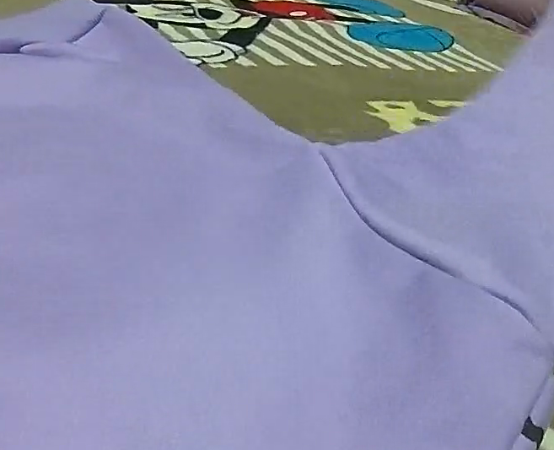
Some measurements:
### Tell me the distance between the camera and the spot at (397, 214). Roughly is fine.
25cm

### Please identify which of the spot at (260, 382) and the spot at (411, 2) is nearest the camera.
the spot at (260, 382)

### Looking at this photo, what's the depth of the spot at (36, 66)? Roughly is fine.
35cm

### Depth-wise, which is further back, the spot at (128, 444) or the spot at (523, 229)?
the spot at (523, 229)

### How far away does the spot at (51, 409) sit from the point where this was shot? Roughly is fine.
15cm

